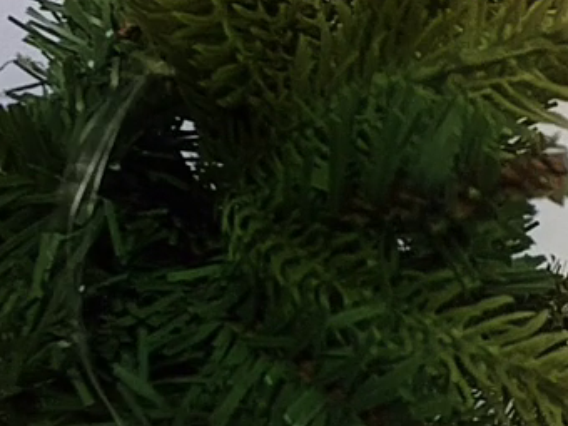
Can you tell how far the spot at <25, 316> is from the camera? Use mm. Somewhere near 81 millimetres.
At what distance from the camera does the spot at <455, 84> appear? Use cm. 7.2 centimetres or so.
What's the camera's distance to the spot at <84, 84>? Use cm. About 11.3 centimetres from the camera.
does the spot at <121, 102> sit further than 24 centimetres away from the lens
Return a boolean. false
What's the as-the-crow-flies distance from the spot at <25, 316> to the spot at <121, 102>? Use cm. My estimate is 4.6 centimetres.
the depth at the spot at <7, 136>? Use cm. About 9.0 centimetres.
